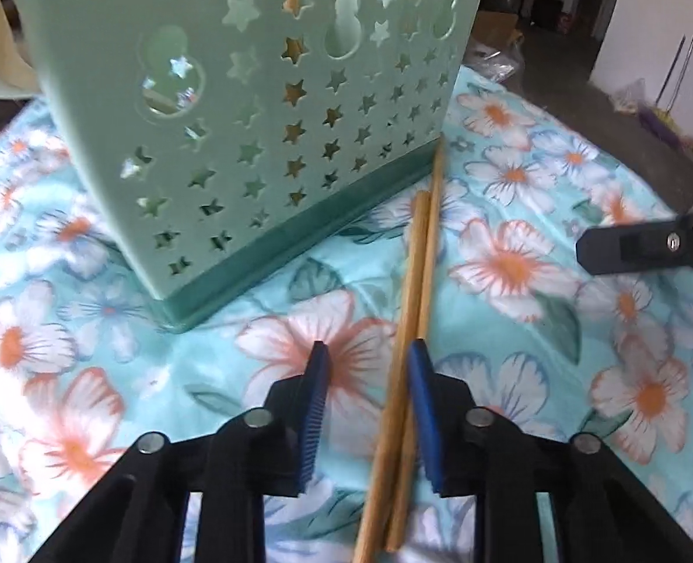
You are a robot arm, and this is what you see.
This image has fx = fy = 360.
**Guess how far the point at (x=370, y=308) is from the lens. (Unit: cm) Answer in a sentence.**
Relative to the camera, the point at (x=370, y=308) sits at a depth of 14.5 cm.

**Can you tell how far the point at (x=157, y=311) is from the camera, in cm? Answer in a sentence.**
From where the picture was taken, the point at (x=157, y=311) is about 14.0 cm away.

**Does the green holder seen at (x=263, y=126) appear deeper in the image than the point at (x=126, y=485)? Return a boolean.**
True

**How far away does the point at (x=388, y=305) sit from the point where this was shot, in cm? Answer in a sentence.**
In camera coordinates, the point at (x=388, y=305) has a depth of 14.7 cm.

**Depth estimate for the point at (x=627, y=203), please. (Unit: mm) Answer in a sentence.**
From the lens, the point at (x=627, y=203) is about 206 mm away.

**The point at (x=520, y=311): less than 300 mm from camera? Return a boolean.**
True

